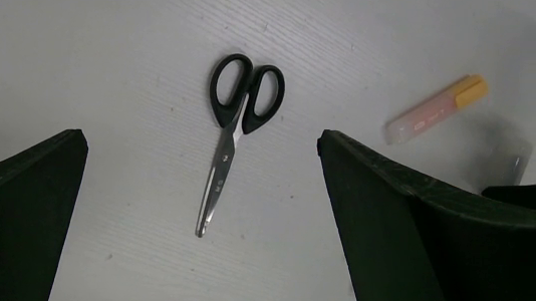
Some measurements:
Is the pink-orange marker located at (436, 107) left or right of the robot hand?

For the pink-orange marker located at (436, 107), it's right.

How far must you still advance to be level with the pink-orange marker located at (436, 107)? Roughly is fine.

Still 15 centimetres.

